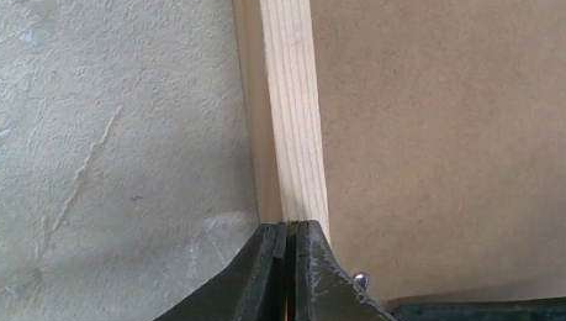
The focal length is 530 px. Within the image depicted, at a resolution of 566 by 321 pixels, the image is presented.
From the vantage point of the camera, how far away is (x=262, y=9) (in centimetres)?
13.6

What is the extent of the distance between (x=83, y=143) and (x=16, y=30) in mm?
31

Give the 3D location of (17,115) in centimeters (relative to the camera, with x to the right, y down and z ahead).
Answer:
(-6.4, -1.1, 13.3)

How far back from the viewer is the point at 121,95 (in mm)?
141

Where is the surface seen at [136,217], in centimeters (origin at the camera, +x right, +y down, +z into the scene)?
(-4.1, 1.6, 15.2)

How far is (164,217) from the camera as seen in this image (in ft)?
0.509

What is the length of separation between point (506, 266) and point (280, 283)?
0.143 m

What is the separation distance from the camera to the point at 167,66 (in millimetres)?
144

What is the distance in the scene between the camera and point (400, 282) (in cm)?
19.0

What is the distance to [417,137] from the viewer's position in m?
0.178

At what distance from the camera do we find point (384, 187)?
0.582ft

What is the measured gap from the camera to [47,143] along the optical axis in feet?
0.451

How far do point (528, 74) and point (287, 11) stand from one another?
0.347 ft

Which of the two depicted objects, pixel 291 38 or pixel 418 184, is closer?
pixel 291 38

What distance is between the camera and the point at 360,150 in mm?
170

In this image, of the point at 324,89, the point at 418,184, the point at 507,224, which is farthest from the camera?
the point at 507,224

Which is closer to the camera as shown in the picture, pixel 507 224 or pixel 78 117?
pixel 78 117

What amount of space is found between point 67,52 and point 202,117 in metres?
0.039

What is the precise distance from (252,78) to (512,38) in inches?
4.00

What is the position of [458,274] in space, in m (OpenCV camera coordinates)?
(0.068, 0.044, 0.201)

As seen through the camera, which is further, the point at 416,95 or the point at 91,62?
the point at 416,95

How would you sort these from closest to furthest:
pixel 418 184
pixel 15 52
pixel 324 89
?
1. pixel 15 52
2. pixel 324 89
3. pixel 418 184

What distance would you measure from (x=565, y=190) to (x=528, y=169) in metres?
0.027
